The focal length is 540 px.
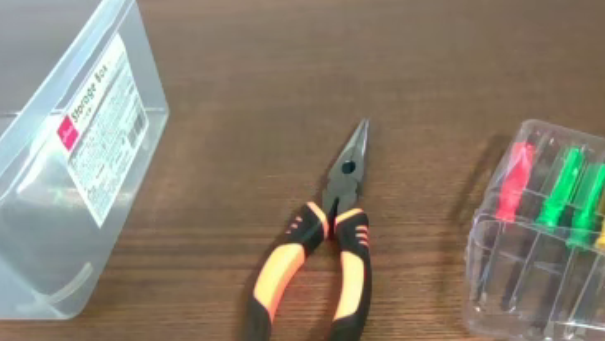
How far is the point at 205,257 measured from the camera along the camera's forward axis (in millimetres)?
281

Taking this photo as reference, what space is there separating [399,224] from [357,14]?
8.73 inches

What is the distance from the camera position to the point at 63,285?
25.1 centimetres

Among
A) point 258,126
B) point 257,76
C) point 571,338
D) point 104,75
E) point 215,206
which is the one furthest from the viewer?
point 257,76

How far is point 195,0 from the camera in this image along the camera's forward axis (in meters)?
0.494

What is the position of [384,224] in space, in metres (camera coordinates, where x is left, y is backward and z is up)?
(-0.043, -0.280, -0.029)

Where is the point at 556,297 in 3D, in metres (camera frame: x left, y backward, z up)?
(-0.116, -0.235, -0.058)

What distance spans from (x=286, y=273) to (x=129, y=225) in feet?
0.344

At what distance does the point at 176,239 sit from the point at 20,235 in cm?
8.6

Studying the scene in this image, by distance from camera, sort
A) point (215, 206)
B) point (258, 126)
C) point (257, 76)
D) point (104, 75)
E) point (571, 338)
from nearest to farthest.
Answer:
point (571, 338)
point (104, 75)
point (215, 206)
point (258, 126)
point (257, 76)

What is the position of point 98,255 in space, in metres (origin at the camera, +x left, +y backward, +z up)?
(0.103, -0.275, -0.044)

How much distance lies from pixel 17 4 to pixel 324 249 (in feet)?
0.776

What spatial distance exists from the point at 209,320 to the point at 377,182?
0.119m

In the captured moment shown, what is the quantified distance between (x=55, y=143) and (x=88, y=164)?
3.0cm

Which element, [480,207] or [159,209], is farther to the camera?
[159,209]

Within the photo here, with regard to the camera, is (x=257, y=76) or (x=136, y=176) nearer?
(x=136, y=176)

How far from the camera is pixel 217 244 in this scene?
28.5cm

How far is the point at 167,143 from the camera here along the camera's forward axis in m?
0.353

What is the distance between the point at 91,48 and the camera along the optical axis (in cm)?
25.6

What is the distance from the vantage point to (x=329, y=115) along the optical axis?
352 mm

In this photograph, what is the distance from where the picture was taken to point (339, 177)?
0.959ft

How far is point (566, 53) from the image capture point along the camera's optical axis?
36.7cm

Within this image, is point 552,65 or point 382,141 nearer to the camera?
point 382,141
